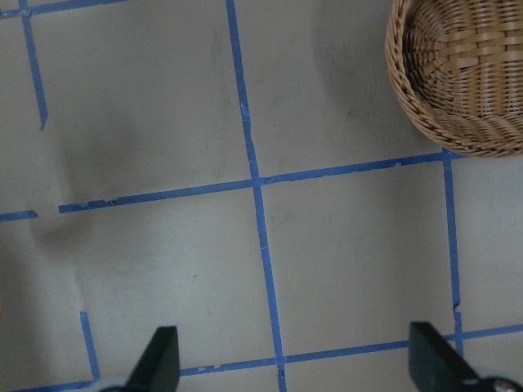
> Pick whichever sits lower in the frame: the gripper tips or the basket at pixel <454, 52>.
the gripper tips
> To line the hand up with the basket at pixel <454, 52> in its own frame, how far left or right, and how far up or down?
right 20.6 centimetres, up 19.0 centimetres
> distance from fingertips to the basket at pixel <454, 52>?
40.8 centimetres
